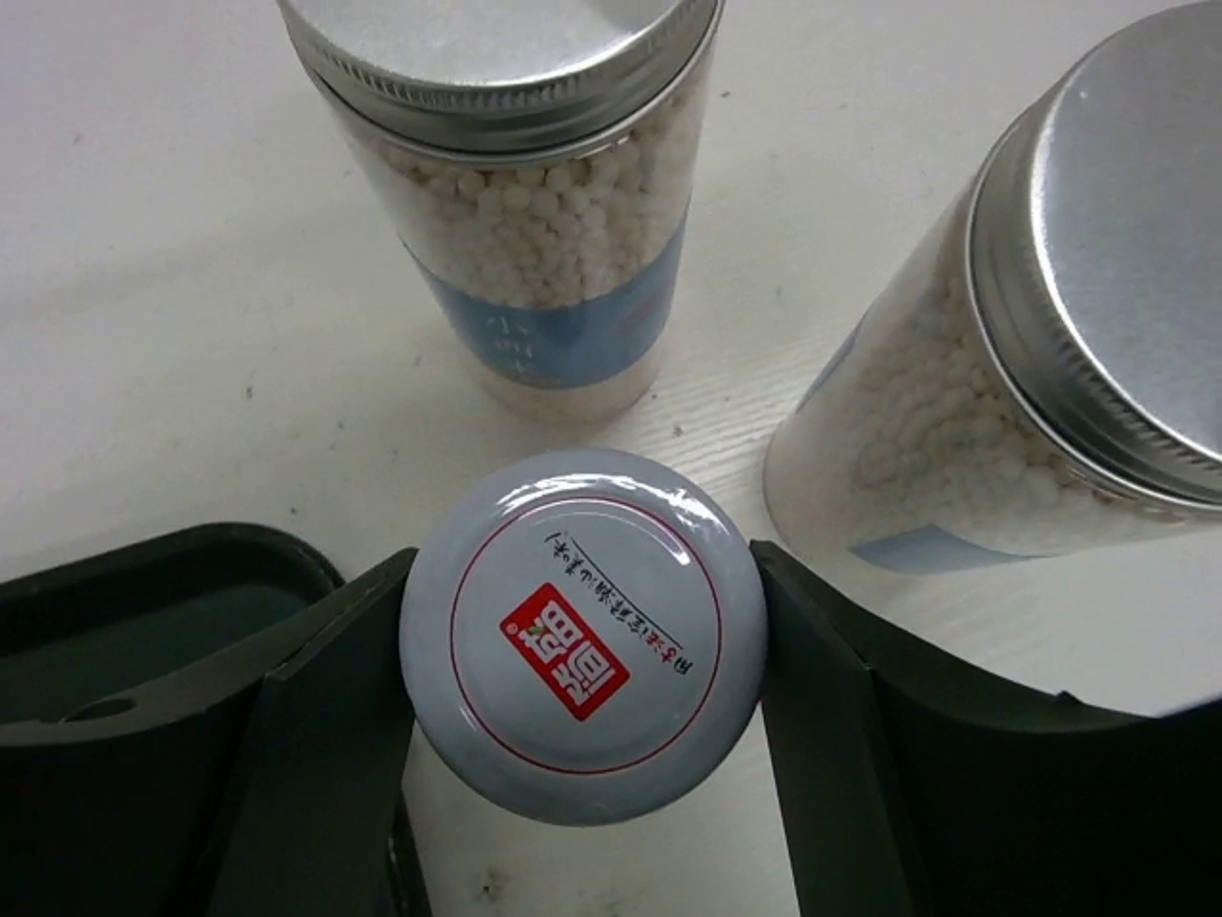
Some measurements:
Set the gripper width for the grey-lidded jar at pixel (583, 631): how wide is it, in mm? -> About 57 millimeters.
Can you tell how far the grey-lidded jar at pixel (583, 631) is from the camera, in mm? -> 112 millimeters, roughly.
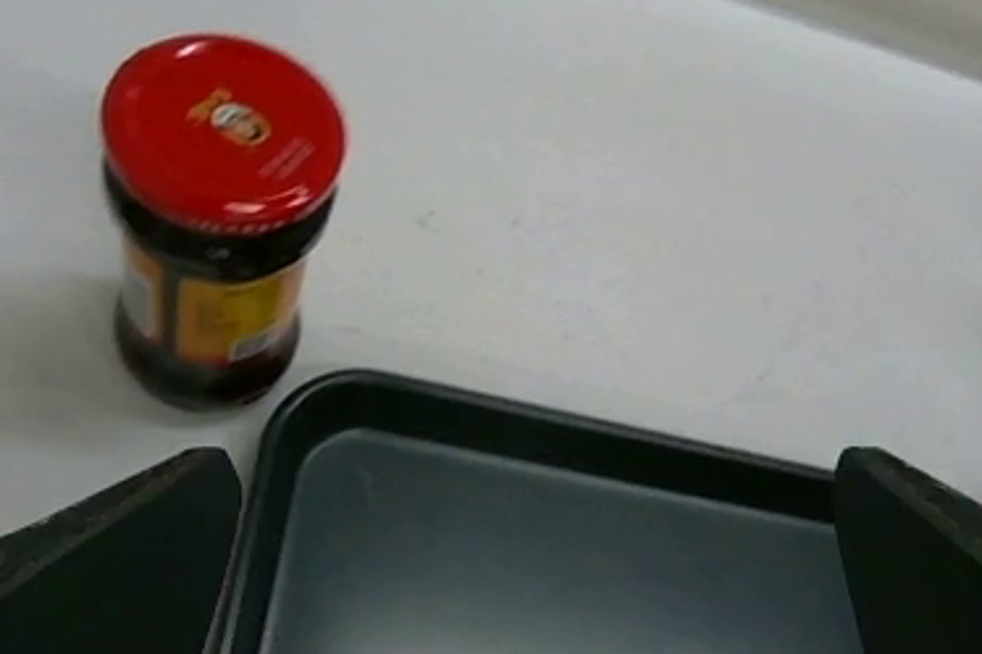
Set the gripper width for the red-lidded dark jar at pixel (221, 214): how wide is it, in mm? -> About 58 millimeters.
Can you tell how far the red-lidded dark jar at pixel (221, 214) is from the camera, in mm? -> 274 millimeters, roughly.
